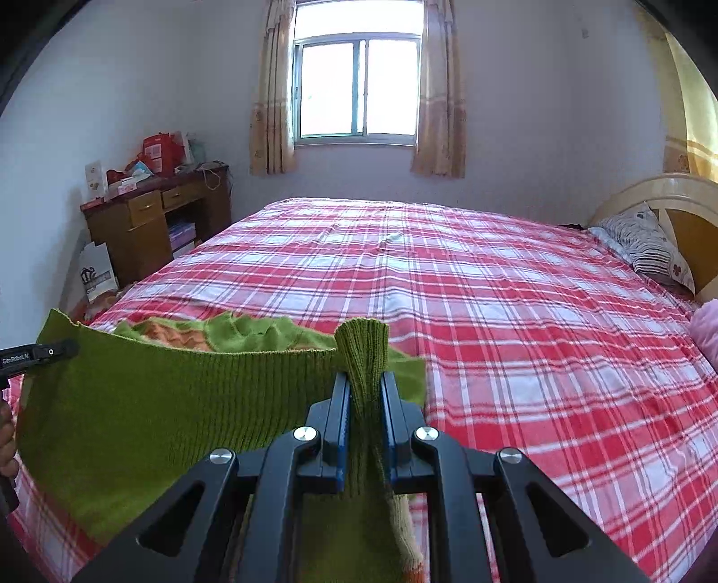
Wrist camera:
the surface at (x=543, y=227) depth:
102.5cm
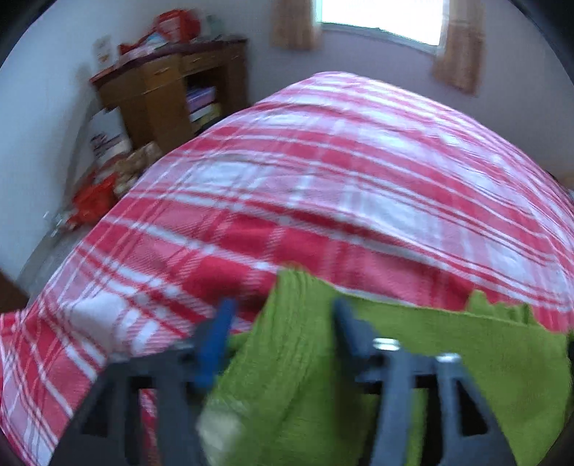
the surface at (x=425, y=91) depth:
123.7cm
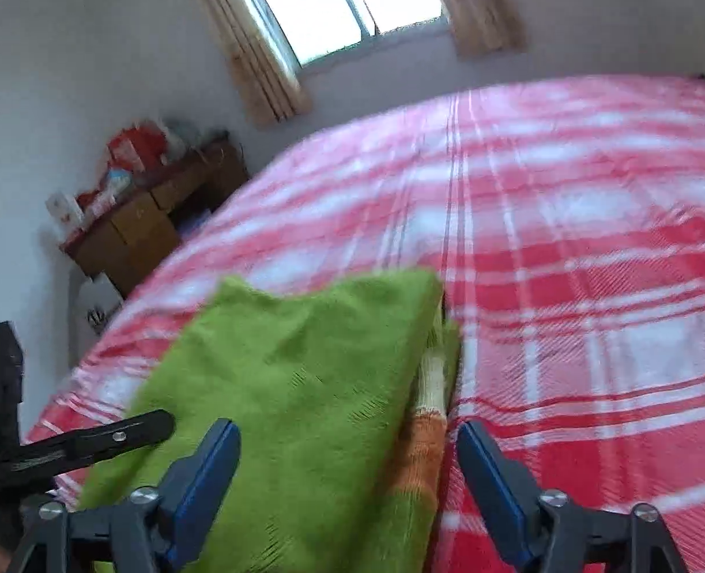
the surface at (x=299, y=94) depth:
181.9cm
